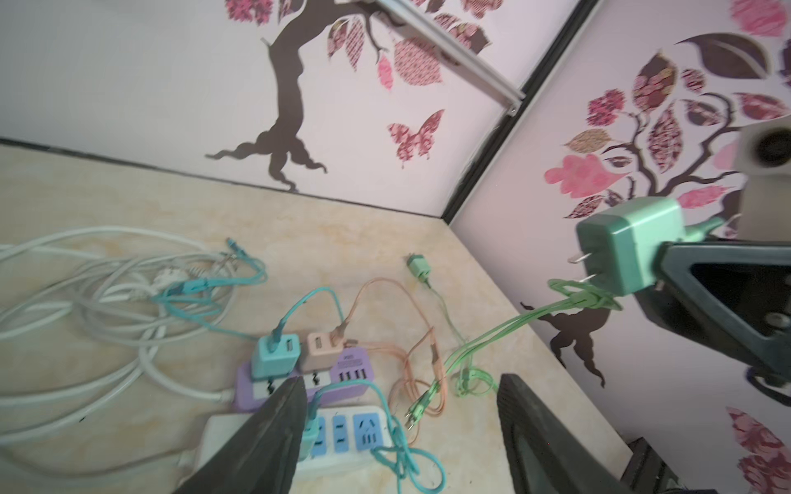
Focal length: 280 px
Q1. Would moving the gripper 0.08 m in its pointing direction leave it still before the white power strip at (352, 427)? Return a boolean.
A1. true

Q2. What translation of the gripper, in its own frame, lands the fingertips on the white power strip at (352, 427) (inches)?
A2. It's 2.0 in left, 9.1 in down and 4.9 in forward in the gripper's frame.

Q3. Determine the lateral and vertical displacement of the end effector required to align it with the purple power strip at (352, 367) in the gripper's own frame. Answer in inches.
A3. Move 2.3 in left and 8.6 in down.

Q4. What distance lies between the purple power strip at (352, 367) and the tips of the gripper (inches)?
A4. Something like 11.6 in.

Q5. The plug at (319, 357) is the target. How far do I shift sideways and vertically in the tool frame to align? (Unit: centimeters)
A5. The sideways and vertical offset from the gripper's axis to the plug at (319, 357) is 8.6 cm left and 16.2 cm down.

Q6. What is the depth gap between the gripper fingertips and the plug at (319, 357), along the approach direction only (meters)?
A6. Estimated 0.156 m.

